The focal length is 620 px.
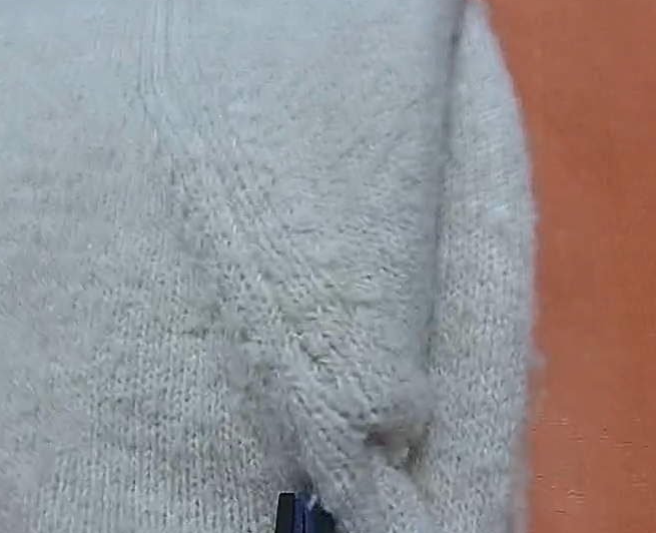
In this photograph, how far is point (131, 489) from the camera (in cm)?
11.5

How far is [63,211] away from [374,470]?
9.8cm

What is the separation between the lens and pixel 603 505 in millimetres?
135

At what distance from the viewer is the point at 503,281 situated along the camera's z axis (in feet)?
0.462

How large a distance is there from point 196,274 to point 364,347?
0.039 metres

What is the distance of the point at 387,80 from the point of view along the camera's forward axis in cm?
14.2

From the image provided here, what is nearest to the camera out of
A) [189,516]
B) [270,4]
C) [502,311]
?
[189,516]

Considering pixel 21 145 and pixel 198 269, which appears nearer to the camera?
pixel 198 269

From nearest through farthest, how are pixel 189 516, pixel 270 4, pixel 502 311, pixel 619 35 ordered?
pixel 189 516, pixel 502 311, pixel 270 4, pixel 619 35

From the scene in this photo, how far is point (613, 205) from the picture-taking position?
0.606 ft

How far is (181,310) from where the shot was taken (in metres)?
0.127

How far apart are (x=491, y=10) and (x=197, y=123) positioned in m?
0.170

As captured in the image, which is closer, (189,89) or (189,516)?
(189,516)

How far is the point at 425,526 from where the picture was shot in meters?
0.108

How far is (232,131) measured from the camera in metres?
0.142

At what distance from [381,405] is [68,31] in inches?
6.25

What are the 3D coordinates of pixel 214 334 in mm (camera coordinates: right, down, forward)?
(-23, 13, 123)

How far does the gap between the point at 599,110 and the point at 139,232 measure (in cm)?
16.8

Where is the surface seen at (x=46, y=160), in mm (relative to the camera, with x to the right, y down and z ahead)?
(-75, -31, 154)

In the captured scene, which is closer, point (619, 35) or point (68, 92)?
point (68, 92)

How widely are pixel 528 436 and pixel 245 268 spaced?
8.3cm

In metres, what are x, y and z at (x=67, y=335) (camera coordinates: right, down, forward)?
(-0.058, 0.014, 0.131)

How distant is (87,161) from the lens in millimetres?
150
